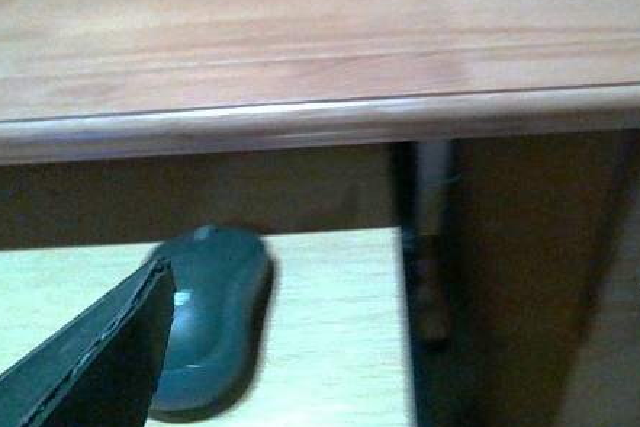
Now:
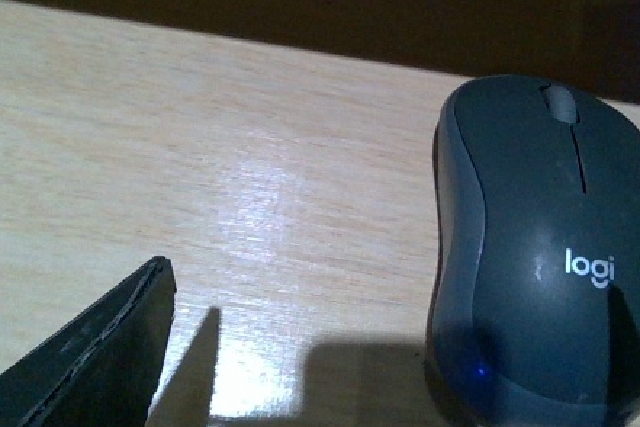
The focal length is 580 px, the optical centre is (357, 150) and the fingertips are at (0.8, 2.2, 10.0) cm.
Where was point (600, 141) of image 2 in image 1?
[215, 243]
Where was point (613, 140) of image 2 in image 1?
[225, 242]
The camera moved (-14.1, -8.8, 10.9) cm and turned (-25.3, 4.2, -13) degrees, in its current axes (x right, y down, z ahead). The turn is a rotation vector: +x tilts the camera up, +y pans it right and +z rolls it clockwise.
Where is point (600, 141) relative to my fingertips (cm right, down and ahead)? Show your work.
Same point in image 1: (215, 243)
Lens distortion: small
With the camera's turn undone = (215, 243) rotated by (25.3, -4.2, 13) degrees = (174, -60)
Disparity in x = 174 − 600 = -426 px
Pixels from centre = 174 − 357 = -183 px
Depth = (focal length × move right − pixels from centre × move ahead) ÷ disparity = (580 × (-14.1) − (-183) × 10.9) ÷ (-426) = (-8178 − (-1994.7)) ÷ (-426) = -6183.3 ÷ (-426) = 14.5 cm
Right of the camera = (x − centre x) × depth ÷ focal length = (600 − 357) × 14.5 ÷ 580 = 6.1 cm
Down from the camera = (y − centre y) × depth ÷ focal length = (141 − 150) × 14.5 ÷ 580 = -0.2 cm
Offset = (right, down, depth) − fingertips = (6.1, -0.2, 14.5) − (0.8, 2.2, 10.0) = (5.3, -2.4, 4.5) cm
Is that point where the fingertips would close? no
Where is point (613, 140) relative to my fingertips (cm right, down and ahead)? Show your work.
Same point in image 1: (225, 242)
Lens distortion: small
With the camera's turn undone = (225, 242) rotated by (25.3, -4.2, 13) degrees = (185, -58)
Disparity in x = 185 − 613 = -428 px
Pixels from centre = 185 − 357 = -172 px
Depth = (focal length × move right − pixels from centre × move ahead) ÷ disparity = (580 × (-14.1) − (-172) × 10.9) ÷ (-428) = (-8178 − (-1874.8)) ÷ (-428) = -6303.2 ÷ (-428) = 14.7 cm
Right of the camera = (x − centre x) × depth ÷ focal length = (613 − 357) × 14.7 ÷ 580 = 6.5 cm
Down from the camera = (y − centre y) × depth ÷ focal length = (140 − 150) × 14.7 ÷ 580 = -0.3 cm
Offset = (right, down, depth) − fingertips = (6.5, -0.3, 14.7) − (0.8, 2.2, 10.0) = (5.7, -2.5, 4.7) cm
Is that point where the fingertips would close? no
